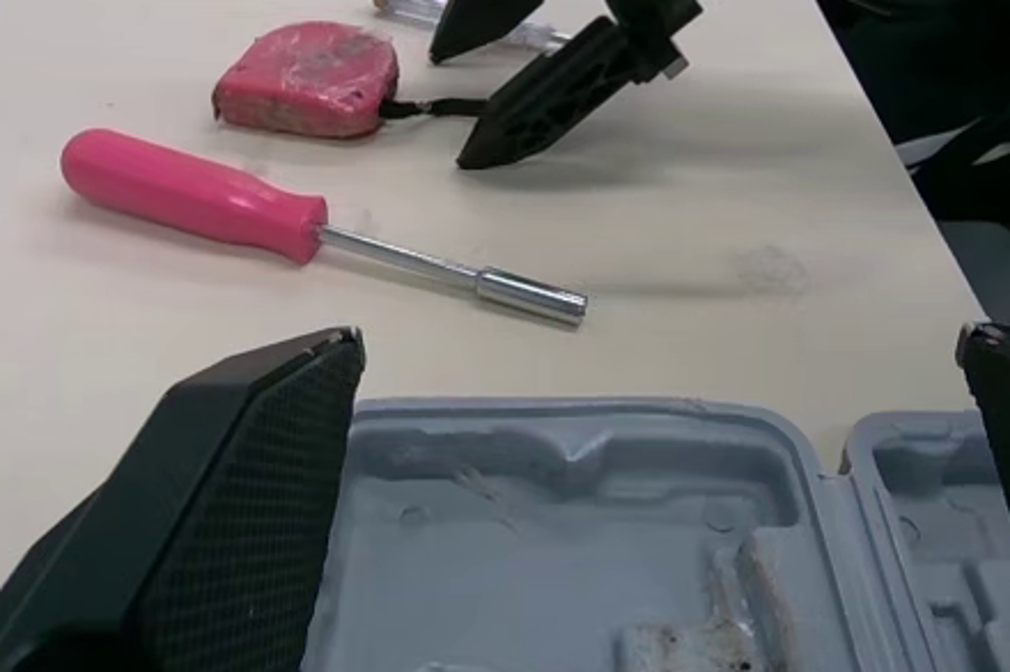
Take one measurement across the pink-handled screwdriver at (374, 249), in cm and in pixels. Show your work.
Real size ≈ 17.3 cm
Edge pixels: (62, 155), (585, 313)
Apparent size = √((585 − 62)² + (313 − 155)²) = 546 px
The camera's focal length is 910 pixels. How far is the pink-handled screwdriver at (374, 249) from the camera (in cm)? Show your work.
Depth = focal length × real size ÷ apparent size = 910 × 17.3 ÷ 546 = 28.8 cm
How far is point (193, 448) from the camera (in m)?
0.068
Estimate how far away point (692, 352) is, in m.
0.270
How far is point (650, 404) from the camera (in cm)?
22.6
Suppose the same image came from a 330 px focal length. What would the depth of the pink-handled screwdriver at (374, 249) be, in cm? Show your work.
Depth = focal length × real size ÷ apparent size = 330 × 17.3 ÷ 546 = 10.5 cm
